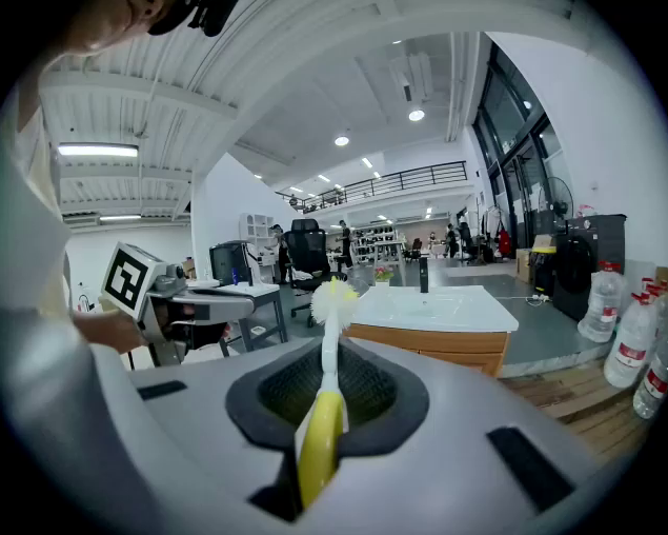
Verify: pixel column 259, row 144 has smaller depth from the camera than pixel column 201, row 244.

No.

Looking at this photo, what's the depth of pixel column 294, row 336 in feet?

~4.7 feet.

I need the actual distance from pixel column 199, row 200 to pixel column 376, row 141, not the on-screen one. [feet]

~19.3 feet.

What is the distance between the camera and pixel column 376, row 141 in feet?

~15.8 feet.

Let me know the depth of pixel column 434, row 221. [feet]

~16.9 feet.

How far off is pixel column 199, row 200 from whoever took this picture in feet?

~7.5 feet.

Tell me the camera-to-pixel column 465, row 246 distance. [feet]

~11.8 feet.

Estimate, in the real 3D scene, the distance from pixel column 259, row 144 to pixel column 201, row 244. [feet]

~15.2 feet.

